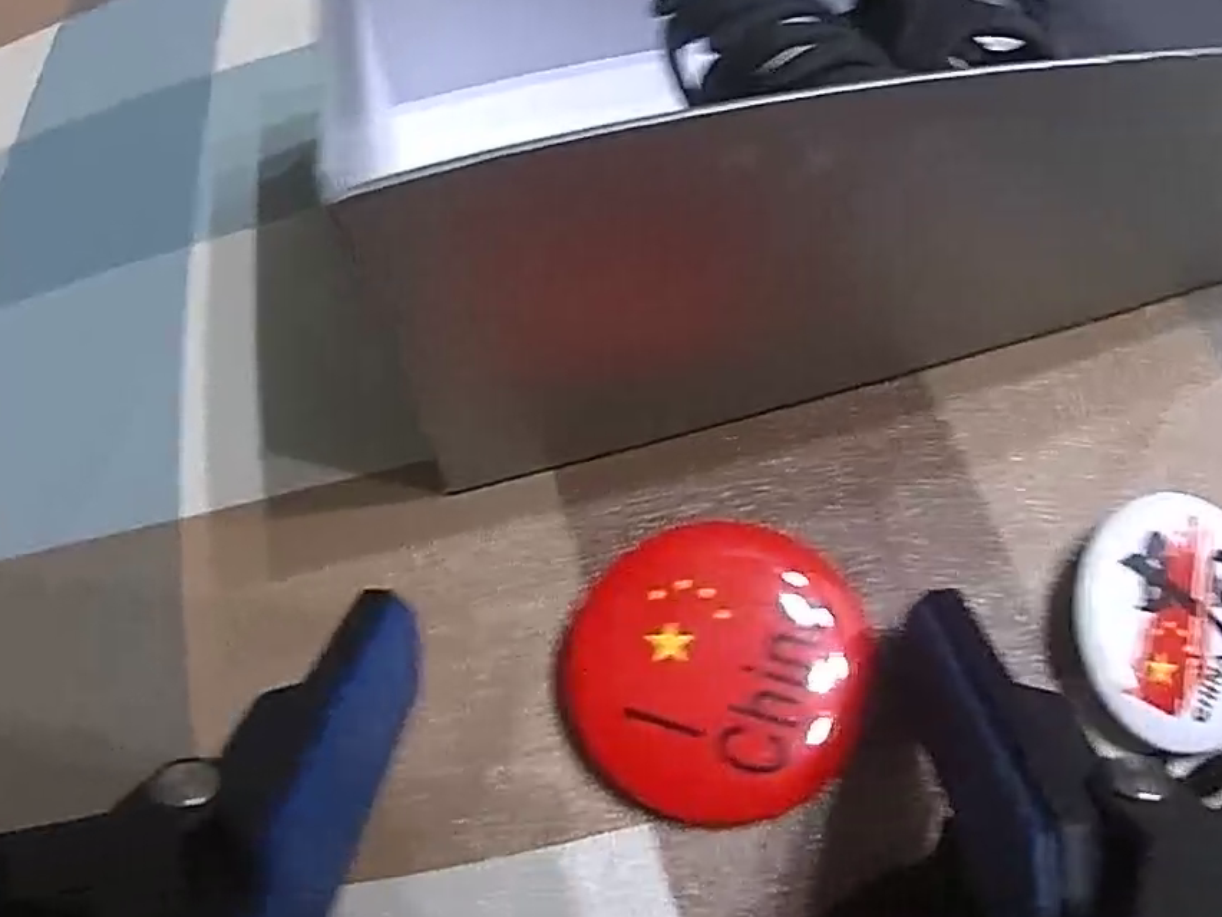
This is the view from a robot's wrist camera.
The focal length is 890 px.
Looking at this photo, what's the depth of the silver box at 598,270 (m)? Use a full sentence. The range from the camera to the silver box at 598,270 is 0.102 m.
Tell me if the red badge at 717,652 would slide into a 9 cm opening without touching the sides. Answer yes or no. Yes
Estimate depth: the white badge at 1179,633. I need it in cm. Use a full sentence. In camera coordinates, the white badge at 1179,633 has a depth of 11.4 cm.
